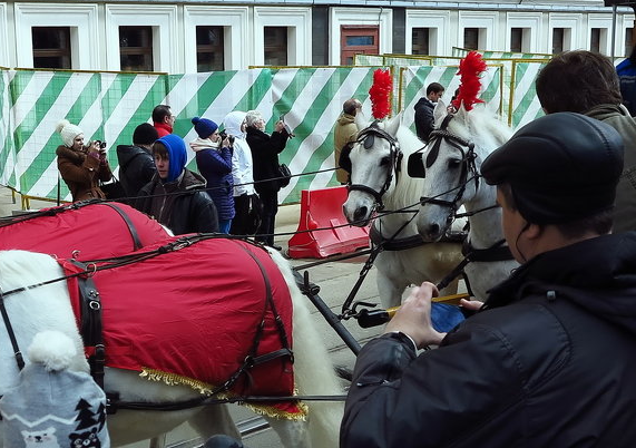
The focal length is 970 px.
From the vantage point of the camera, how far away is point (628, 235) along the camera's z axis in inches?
78.1

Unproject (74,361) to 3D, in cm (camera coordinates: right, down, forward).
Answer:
(-62, 35, 241)

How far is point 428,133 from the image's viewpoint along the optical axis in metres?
7.16

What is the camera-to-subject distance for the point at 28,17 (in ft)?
58.0

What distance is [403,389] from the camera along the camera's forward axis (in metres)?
1.90

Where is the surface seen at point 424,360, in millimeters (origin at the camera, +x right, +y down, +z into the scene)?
(206, 266, 1915)

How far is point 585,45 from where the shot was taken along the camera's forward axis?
30575 mm

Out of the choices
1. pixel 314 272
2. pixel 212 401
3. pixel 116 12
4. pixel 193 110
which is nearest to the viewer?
pixel 212 401

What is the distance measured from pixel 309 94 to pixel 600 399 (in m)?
13.8

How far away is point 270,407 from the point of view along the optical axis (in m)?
4.35

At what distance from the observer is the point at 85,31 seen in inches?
733

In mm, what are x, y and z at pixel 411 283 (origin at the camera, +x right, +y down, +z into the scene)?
(676, 438, 7215)

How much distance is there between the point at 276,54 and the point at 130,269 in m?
19.1

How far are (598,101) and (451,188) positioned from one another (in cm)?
281

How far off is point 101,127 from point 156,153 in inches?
170

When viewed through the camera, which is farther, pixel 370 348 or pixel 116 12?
pixel 116 12

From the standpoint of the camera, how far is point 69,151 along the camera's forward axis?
31.7 ft

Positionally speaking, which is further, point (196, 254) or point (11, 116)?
point (11, 116)

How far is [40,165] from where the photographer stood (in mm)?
13450

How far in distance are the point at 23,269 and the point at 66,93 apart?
1036cm

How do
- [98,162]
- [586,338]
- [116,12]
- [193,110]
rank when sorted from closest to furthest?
1. [586,338]
2. [98,162]
3. [193,110]
4. [116,12]

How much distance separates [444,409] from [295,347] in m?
2.75

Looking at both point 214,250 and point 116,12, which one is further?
point 116,12
